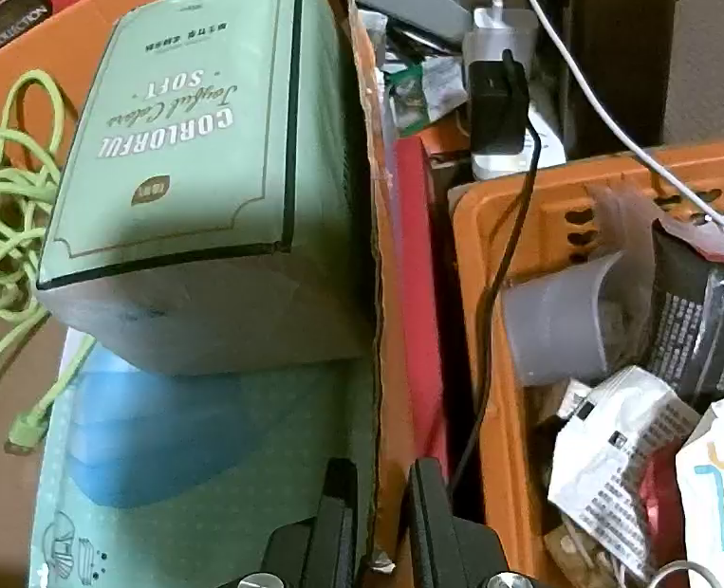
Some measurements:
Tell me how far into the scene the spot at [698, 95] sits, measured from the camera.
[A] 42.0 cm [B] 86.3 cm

A

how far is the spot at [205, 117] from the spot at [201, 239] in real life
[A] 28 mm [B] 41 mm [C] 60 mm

B

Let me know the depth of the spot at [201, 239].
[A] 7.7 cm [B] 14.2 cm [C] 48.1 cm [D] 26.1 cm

B

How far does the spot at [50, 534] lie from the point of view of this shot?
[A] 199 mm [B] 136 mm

A

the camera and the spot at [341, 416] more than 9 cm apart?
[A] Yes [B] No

A

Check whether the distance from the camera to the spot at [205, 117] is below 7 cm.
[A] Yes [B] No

B

